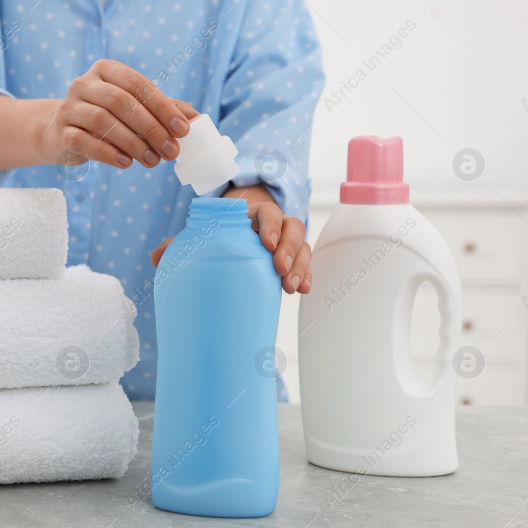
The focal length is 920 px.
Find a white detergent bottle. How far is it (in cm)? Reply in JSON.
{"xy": [377, 328], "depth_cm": 77.4}
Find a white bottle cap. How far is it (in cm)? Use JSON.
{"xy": [206, 157], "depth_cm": 70.2}
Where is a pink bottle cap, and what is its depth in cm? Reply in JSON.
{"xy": [375, 171], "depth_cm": 79.4}
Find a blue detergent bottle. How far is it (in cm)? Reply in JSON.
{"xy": [217, 365], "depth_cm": 69.2}
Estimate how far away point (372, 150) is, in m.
0.79
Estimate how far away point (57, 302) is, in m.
0.75
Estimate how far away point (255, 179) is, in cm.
89.8
